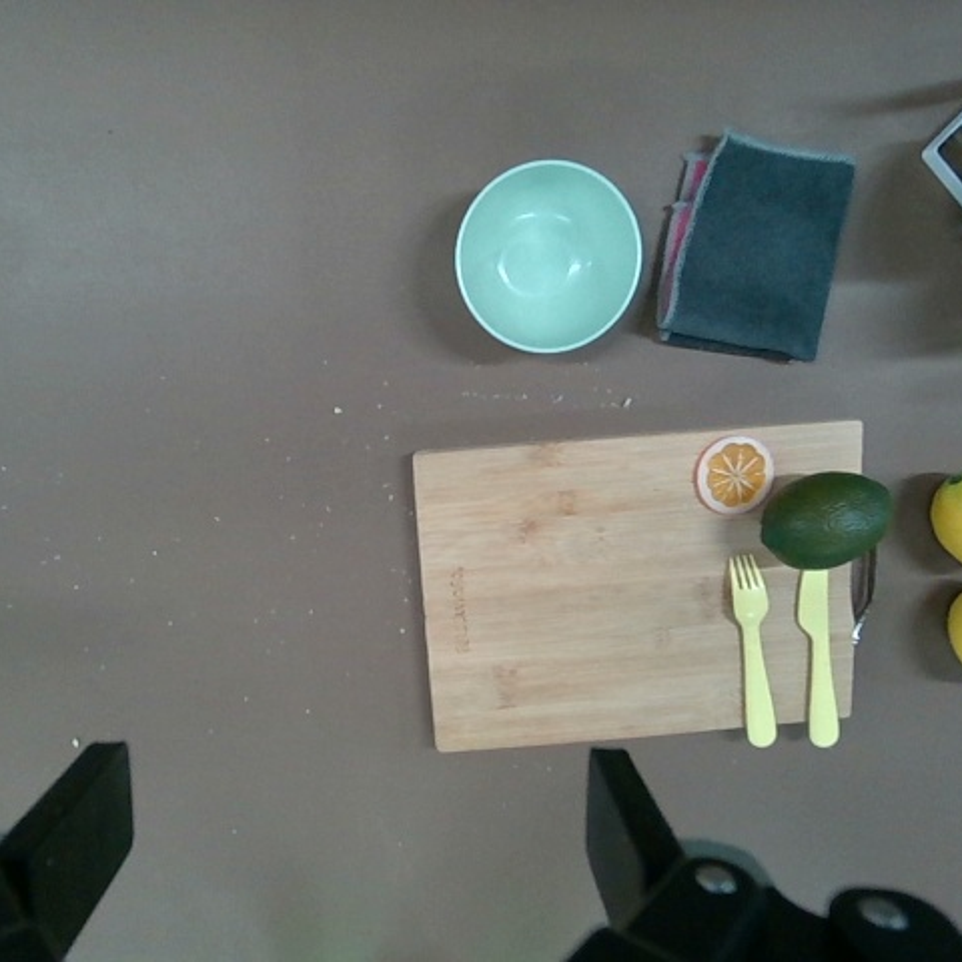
**Question:** What's the planar correction from the current tool axis to the green bowl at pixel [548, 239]? No need to be exact.
**Answer:** Slide 10 cm right and 18 cm up.

**Question:** Left or right of the claw is the cutting board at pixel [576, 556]?
**Answer:** I'm going with right.

**Question:** Do we move right or left to line up with the avocado?
**Answer:** Right.

**Question:** if the hand moves 20 cm straight ahead, does it still fall short of the avocado
Reply YES or NO.
**Answer:** YES.

**Question:** Would moving the gripper 79 cm in its pointing direction leave it still before the green bowl? Reply YES or NO.
**Answer:** NO.

